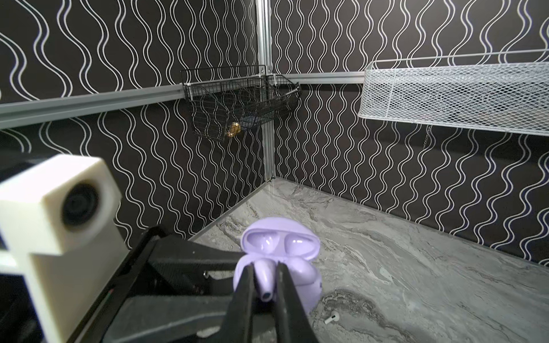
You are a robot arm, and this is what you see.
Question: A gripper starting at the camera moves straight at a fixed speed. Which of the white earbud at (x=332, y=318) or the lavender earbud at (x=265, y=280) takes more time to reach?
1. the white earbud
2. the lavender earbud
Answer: 1. the white earbud

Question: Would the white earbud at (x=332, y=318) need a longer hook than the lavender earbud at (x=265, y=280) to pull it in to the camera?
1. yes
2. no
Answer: 1. yes

